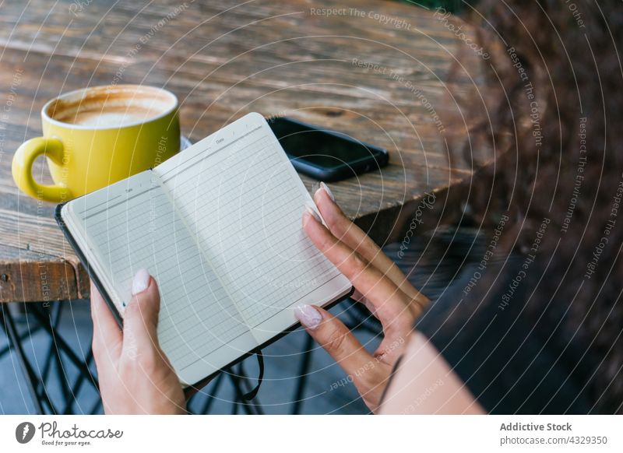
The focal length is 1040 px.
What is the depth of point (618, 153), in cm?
80.2
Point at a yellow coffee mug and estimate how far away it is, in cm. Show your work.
Position in the image: (99, 139)
Edges: (13, 175), (177, 107)
Size in the image = sqrt((177 - 13)^2 + (175 - 107)^2) = 178 px
Physical size ≈ 12.9 cm
Depth = focal length * physical size / size in the image = 1040 * 12.9 / 178 = 75.4 cm
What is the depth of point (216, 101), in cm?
95.5
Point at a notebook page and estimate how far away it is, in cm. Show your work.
Position in the image: (252, 222)
Edges: (210, 135), (294, 322)
Size in the image = sqrt((294 - 210)^2 + (322 - 135)^2) = 205 px
Physical size ≈ 14.7 cm
Depth = focal length * physical size / size in the image = 1040 * 14.7 / 205 = 74.6 cm
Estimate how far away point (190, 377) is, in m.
0.70
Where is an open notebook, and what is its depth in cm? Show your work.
Position in the image: (208, 246)
Edges: (58, 208), (348, 281)
Size in the image = sqrt((348 - 58)^2 + (281 - 208)^2) = 299 px
Physical size ≈ 20.9 cm
Depth = focal length * physical size / size in the image = 1040 * 20.9 / 299 = 72.7 cm
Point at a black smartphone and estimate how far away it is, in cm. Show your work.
Position in the image: (326, 151)
Edges: (270, 128), (382, 166)
Size in the image = sqrt((382 - 270)^2 + (166 - 128)^2) = 118 px
Physical size ≈ 9.7 cm
Depth = focal length * physical size / size in the image = 1040 * 9.7 / 118 = 85.5 cm
